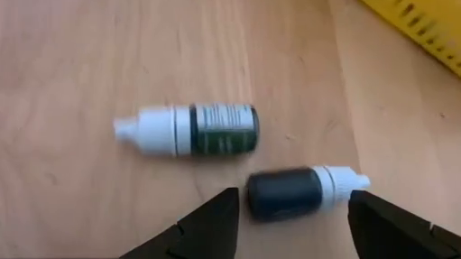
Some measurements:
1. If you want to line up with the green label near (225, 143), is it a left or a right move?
Left, that's it.
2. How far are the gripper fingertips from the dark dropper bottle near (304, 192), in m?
Something like 0.011 metres.
